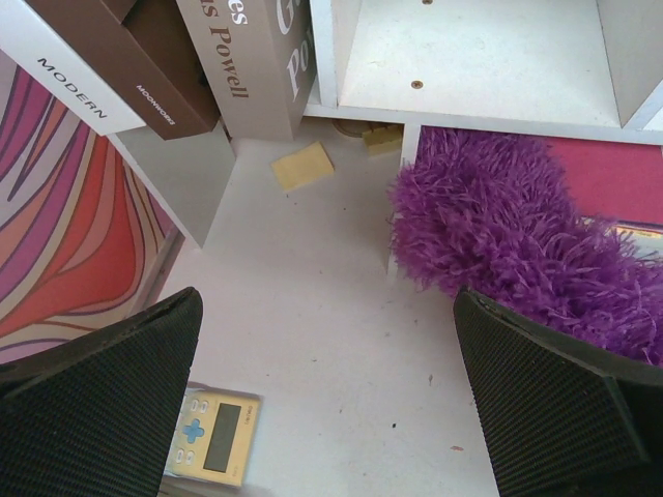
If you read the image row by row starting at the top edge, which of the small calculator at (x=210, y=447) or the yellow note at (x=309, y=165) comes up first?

The yellow note.

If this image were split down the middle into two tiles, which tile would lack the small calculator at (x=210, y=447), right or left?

Right.

